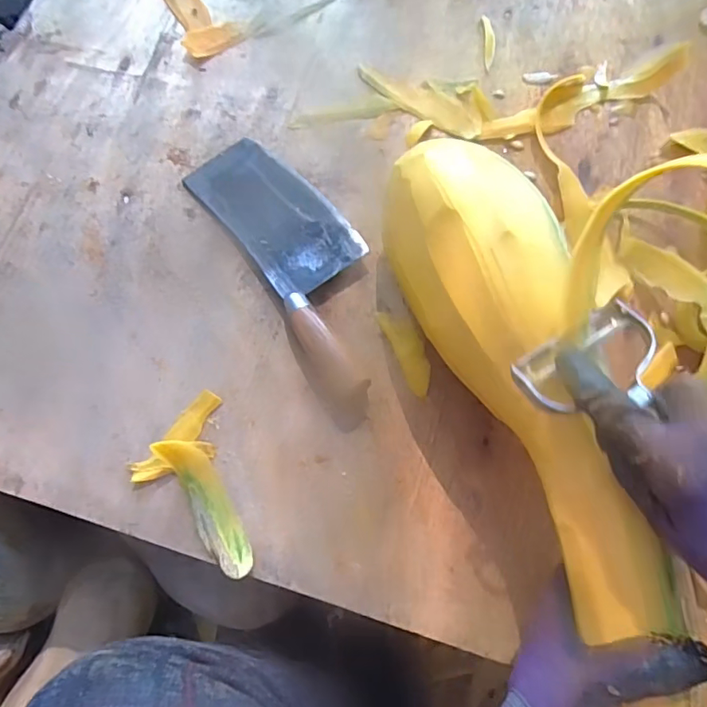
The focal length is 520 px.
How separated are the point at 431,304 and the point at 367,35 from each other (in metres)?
0.34

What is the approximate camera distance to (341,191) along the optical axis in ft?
1.57

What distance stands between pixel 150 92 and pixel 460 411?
17.19 inches

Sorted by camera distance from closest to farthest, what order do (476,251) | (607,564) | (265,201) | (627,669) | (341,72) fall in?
(627,669) → (607,564) → (476,251) → (265,201) → (341,72)

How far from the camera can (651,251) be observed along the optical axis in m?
0.43

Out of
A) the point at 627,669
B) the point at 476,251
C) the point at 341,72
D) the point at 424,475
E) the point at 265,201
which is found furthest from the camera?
the point at 341,72

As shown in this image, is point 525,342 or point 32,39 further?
point 32,39

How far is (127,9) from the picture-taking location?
0.56 m

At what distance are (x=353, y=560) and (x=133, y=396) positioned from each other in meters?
0.22

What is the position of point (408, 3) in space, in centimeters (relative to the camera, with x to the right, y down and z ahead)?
(5.7, -36.8, 54.4)

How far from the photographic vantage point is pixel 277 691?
0.33 meters

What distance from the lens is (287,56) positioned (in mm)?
528

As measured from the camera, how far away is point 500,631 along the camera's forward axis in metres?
0.37

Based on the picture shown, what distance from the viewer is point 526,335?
322 mm

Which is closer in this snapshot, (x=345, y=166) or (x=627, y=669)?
(x=627, y=669)

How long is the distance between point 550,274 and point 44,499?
409 mm

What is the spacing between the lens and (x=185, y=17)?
548 millimetres

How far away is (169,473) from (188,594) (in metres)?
0.23

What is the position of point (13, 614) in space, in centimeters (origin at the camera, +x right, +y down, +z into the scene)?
(-34.5, 26.4, 52.5)

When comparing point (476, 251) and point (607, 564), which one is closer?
point (607, 564)

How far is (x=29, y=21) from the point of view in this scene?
559 mm

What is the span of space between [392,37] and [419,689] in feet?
2.30

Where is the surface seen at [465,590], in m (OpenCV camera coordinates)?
(0.082, 0.174, 0.380)
